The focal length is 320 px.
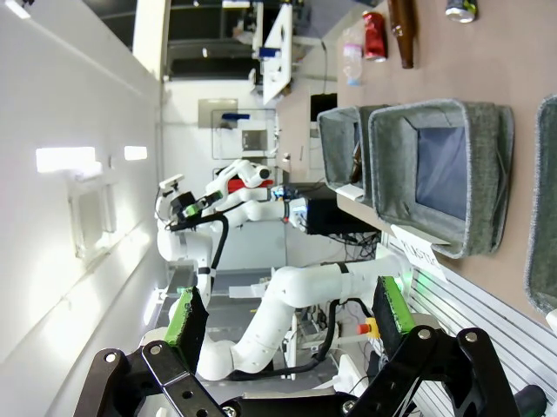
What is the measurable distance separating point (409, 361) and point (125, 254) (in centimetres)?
387.0

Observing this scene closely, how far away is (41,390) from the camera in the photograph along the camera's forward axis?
1.424 metres

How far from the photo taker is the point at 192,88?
507.7cm

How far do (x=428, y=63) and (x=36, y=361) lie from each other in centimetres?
249.4

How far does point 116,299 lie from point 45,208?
1.509m

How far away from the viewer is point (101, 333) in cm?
254.1

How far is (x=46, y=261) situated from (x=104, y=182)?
1.332 m

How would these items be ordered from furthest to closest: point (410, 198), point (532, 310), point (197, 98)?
point (197, 98)
point (410, 198)
point (532, 310)

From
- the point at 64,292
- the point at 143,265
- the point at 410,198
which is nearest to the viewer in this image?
the point at 410,198

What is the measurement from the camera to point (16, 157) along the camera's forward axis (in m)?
1.525

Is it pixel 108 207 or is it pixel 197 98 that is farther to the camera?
pixel 197 98

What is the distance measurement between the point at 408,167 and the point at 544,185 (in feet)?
1.220

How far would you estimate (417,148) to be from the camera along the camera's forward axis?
0.581 m

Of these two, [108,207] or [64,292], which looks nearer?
[64,292]

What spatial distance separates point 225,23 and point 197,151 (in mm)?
2351

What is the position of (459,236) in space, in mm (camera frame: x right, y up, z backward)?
(284, -35, -451)

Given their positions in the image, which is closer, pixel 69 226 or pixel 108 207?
pixel 69 226

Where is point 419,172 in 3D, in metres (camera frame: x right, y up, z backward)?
(0.273, 0.084, -0.586)

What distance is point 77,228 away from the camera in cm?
236.2

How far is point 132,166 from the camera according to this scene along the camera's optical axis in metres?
3.875

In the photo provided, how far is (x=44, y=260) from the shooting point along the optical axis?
71.71 inches

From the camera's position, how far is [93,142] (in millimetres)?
2736

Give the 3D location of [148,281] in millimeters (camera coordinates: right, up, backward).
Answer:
(-1913, -959, -4158)
